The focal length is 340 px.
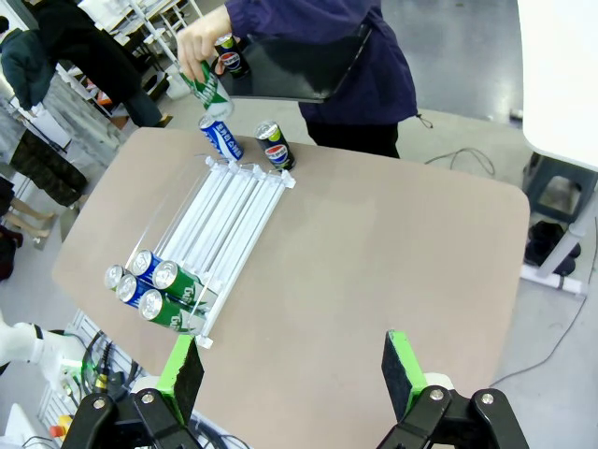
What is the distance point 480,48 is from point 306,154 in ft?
6.894

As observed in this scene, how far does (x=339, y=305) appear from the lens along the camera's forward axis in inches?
22.04

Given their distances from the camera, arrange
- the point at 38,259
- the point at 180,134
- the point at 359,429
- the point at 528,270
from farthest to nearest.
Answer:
the point at 38,259, the point at 528,270, the point at 180,134, the point at 359,429

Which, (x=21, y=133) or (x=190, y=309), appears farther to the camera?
(x=21, y=133)

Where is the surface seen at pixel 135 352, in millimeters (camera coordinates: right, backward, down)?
(-354, -650, 258)

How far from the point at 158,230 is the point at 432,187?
62.6cm

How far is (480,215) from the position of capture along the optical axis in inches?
21.47

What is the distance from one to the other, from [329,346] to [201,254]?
334 mm

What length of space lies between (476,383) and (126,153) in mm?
1137

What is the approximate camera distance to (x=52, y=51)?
149.9 centimetres

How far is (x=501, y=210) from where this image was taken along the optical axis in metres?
0.535

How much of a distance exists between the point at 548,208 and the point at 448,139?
66.4 cm

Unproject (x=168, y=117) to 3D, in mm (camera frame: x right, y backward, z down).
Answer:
(-1075, -2555, -946)

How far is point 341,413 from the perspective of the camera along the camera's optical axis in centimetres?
47.5

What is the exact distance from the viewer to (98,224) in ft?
2.947

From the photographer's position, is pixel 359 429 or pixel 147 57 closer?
pixel 359 429

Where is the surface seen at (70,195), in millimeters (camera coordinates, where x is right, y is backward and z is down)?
(-1943, -2430, -320)

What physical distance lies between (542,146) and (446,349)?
462mm

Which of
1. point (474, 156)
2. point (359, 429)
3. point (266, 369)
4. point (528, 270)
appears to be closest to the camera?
point (359, 429)

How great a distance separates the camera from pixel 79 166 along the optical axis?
2.862 meters

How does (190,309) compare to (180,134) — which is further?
(180,134)

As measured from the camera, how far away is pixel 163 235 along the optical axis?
2.541 feet

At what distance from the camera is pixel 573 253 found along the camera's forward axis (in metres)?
1.157
